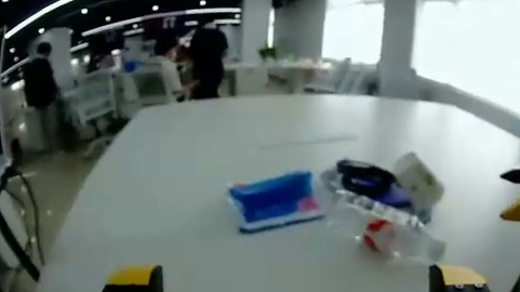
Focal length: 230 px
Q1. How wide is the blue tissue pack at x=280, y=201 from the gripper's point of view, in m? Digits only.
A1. 0.072

